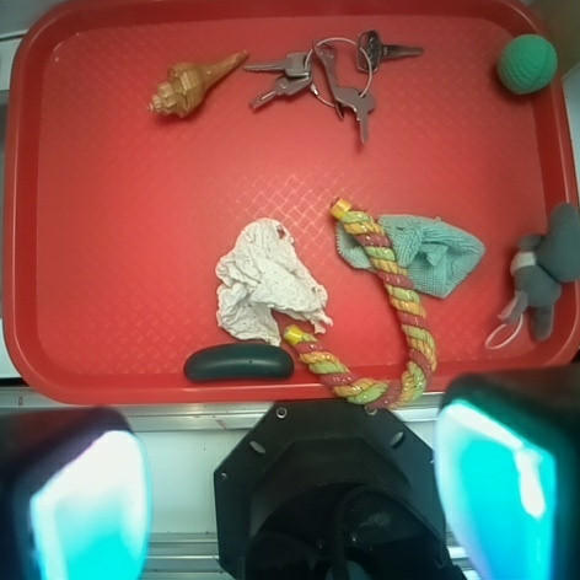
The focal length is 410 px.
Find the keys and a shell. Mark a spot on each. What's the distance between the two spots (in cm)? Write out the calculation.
Keys: at (331, 74), depth ~ 29.1 cm
Shell: at (194, 85), depth ~ 27.0 cm
Difference in the image plane ~ 9.6 cm
Depth difference = 29.1 - 27.0 = 2.1 cm
Total distance = sqrt(difference in the image plane**2 + depth difference**2) = sqrt(9.6**2 + 2.1**2) = 9.8 cm
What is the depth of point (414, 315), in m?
0.27
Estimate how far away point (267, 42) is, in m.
0.30
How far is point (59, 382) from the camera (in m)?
0.27
